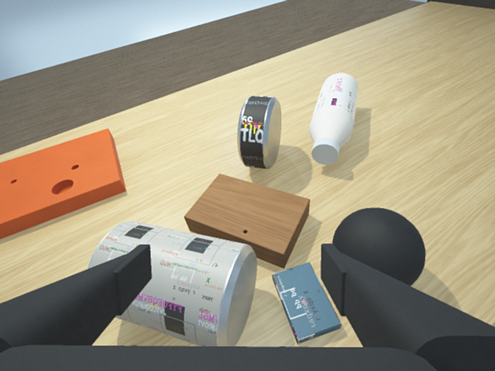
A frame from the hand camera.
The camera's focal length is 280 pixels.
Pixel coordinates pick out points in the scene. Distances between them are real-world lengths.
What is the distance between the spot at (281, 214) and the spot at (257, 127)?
96 millimetres
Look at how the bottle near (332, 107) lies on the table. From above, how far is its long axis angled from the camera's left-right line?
71 deg
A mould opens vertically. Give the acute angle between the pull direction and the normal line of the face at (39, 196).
0 deg
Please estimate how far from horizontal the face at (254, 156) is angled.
86 deg
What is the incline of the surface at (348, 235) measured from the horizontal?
49 deg
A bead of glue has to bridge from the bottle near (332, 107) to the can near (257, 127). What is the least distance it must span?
35 millimetres
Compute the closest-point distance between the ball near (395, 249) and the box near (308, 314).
19 millimetres
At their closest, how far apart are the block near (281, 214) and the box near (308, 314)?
6 millimetres
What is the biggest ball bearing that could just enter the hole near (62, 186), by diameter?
26 millimetres
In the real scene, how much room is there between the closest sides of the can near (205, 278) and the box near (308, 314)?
16 millimetres
